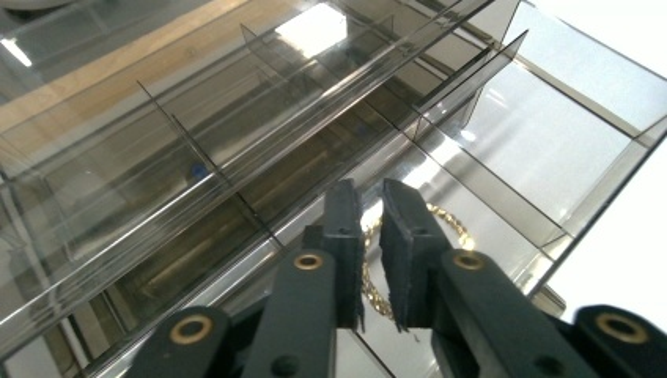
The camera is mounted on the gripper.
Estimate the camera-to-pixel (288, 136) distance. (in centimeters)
11.3
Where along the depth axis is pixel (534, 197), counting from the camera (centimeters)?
21.0
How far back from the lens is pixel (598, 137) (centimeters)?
22.9
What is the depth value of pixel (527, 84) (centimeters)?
25.4
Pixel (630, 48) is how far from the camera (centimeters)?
26.6
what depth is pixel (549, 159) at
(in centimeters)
22.2
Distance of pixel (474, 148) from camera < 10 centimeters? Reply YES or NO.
NO
